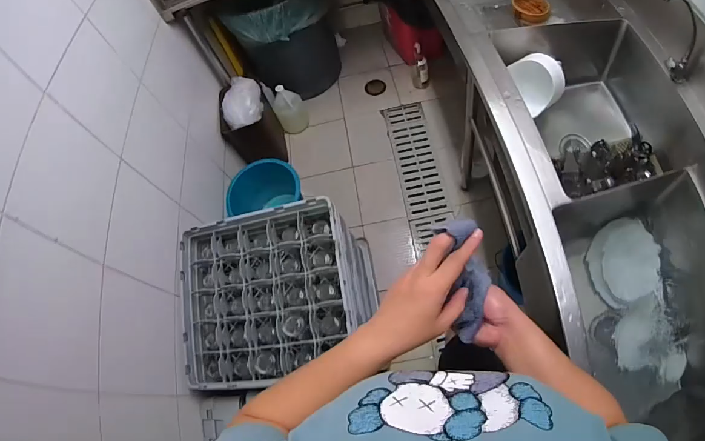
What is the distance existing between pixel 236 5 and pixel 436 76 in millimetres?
1113

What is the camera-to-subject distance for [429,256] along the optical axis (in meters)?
0.418

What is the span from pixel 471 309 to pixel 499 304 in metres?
0.038

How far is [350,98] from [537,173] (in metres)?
1.450

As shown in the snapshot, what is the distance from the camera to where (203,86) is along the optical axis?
141.6 cm

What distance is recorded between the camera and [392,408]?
0.983ft

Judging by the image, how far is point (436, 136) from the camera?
1.750m

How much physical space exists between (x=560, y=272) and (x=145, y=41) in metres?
1.334

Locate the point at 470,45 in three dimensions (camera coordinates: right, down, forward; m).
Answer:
(0.288, -0.411, 0.790)

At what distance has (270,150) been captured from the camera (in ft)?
5.694

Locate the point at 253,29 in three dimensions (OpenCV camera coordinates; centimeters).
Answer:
(-42.1, -82.4, 141.6)

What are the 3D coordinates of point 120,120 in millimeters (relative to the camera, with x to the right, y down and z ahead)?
(-643, -271, 862)

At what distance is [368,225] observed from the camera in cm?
164.0

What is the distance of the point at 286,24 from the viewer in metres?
1.428

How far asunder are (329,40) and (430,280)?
1730 millimetres

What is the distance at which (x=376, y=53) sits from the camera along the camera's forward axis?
1977 millimetres

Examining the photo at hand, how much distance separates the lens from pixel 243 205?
1506 mm
